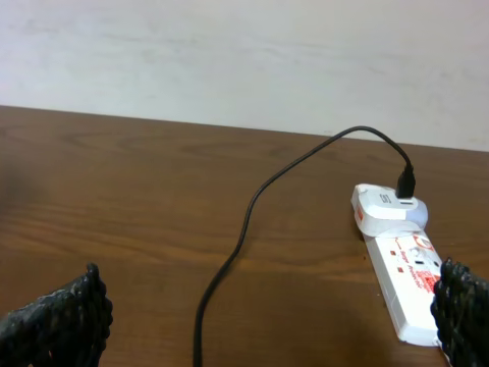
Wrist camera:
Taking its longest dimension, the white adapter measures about 15.7 centimeters.
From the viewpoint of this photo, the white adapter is 33.1 centimeters away.
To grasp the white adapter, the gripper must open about 6.3 centimeters.
